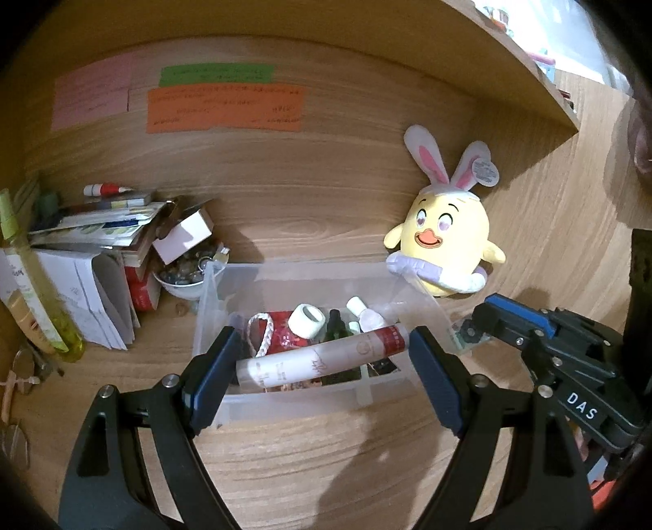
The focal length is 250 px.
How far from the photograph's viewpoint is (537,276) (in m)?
0.291

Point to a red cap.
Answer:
(104,189)

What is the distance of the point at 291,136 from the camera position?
306 mm

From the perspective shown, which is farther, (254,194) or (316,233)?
(316,233)

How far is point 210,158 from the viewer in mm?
284

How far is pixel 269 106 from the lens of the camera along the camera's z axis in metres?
0.270

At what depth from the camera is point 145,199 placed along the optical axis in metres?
0.238

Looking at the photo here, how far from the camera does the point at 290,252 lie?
1.361ft

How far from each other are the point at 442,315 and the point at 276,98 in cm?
33.5

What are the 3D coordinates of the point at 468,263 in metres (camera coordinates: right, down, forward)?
(0.211, -0.003, 0.332)

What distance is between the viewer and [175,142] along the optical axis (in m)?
0.251

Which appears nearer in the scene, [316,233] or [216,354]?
[216,354]

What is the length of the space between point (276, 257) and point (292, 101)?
244 mm

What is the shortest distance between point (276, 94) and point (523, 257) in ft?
1.430

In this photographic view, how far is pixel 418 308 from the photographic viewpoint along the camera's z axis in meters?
0.307

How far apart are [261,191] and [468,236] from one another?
0.306 m

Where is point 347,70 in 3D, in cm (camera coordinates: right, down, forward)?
(3.0, -26.7, 26.7)

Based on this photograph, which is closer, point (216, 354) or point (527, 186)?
point (216, 354)
